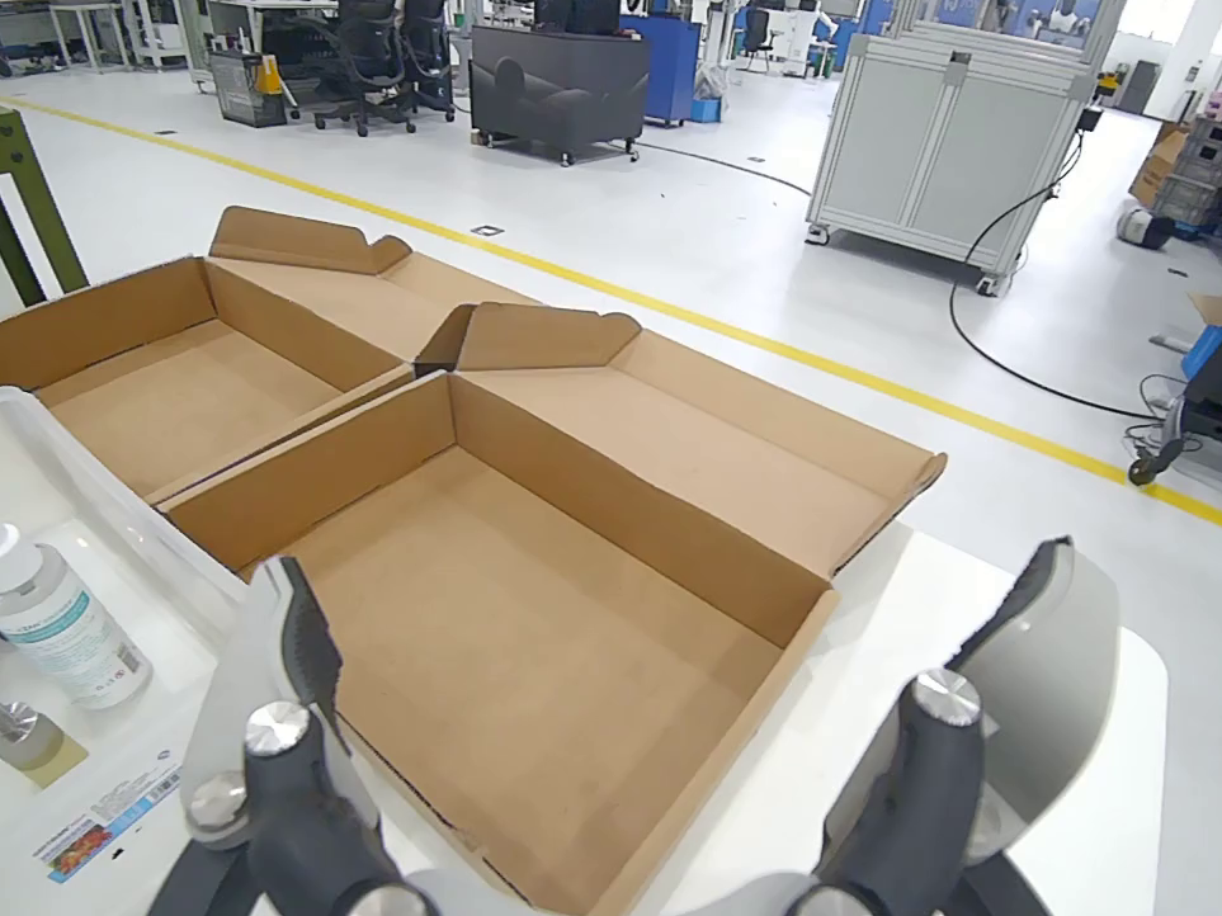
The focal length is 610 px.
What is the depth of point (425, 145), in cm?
352.2
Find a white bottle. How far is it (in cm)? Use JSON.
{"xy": [26, 586], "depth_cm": 26.4}
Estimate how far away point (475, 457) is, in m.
0.493
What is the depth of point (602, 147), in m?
3.828
